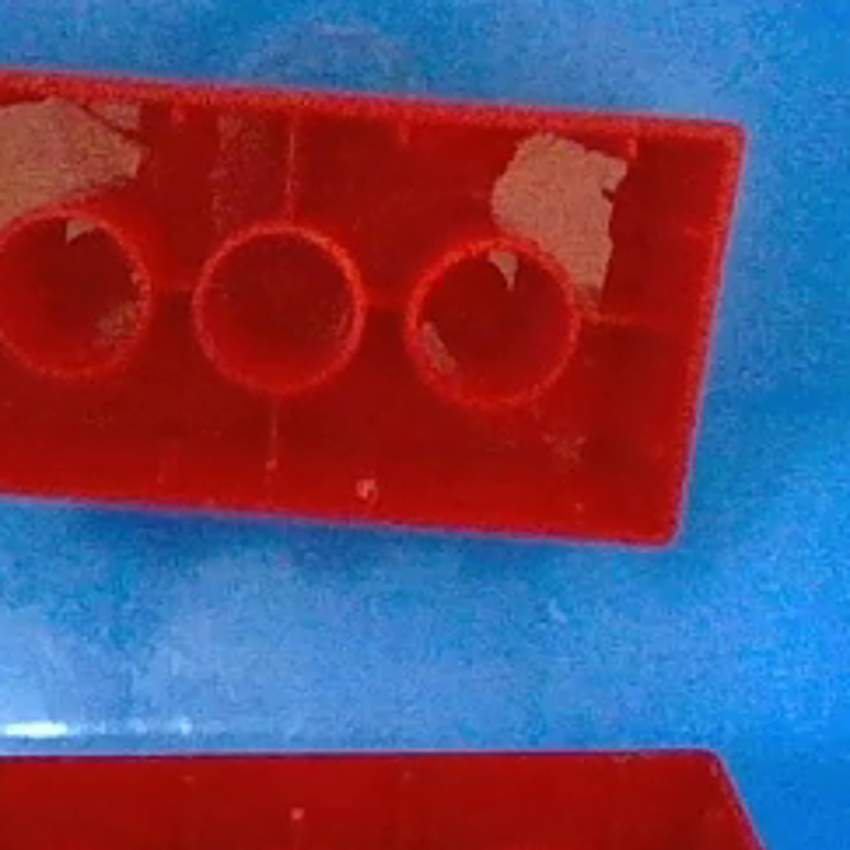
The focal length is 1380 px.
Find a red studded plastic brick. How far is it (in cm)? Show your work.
Pixel: (201, 299)
Endpoints: (265, 507), (295, 92)
Size in pixels = sqrt((295 - 265)^2 + (507 - 92)^2) = 416 px
Actual size: about 3.1 cm
Distance = focal length * actual size / size in pixels = 1380 * 3.1 / 416 = 10.3 cm
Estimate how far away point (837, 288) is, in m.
0.12
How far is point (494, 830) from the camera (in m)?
0.10
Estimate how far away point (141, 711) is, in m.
0.14
